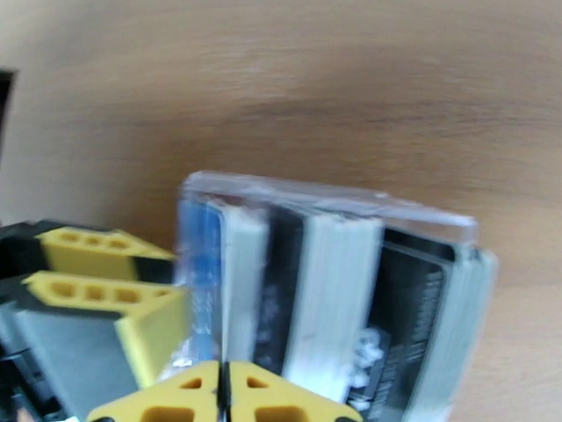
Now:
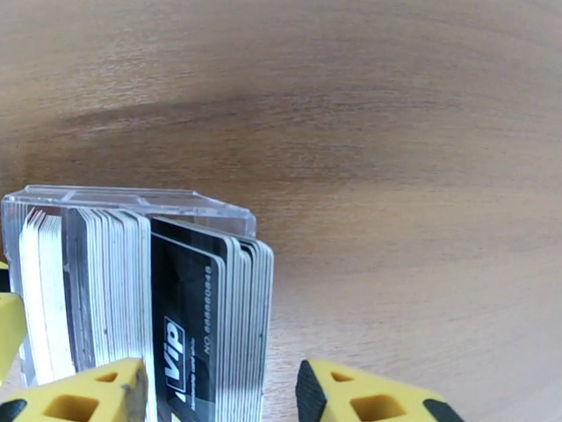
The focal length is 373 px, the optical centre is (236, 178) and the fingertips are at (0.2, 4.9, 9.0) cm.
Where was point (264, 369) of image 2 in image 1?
[457, 378]
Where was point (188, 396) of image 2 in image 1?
[372, 404]
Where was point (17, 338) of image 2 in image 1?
[179, 335]
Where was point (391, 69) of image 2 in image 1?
[550, 88]
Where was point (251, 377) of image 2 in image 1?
[446, 387]
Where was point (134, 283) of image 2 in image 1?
[350, 287]
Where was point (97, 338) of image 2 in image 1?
[295, 343]
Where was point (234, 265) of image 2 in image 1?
[463, 275]
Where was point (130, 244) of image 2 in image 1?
[351, 246]
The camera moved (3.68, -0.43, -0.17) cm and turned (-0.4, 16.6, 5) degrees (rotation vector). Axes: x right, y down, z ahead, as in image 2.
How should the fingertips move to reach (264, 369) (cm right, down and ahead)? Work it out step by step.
Match in image 1: (457, 378)
Lens distortion: too large to triangulate
Estimated depth ≈ 10.4 cm
Right of the camera ≈ 0.9 cm
Down from the camera ≈ 5.9 cm
From the fingertips = (right, down, depth) - fingertips = (0.9, 5.9, 10.4) - (0.2, 4.9, 9.0) = (0.7, 1.0, 1.4) cm
Between the fingers? maybe
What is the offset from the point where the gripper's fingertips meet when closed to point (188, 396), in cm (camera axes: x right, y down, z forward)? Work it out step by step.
Match in image 1: (372, 404)
Lens distortion: too large to triangulate
Estimated depth ≈ 10.6 cm
Right of the camera ≈ -1.6 cm
Down from the camera ≈ 7.2 cm
From the fingertips = (right, down, depth) - fingertips = (-1.6, 7.2, 10.6) - (0.2, 4.9, 9.0) = (-1.8, 2.3, 1.6) cm
Between the fingers? no
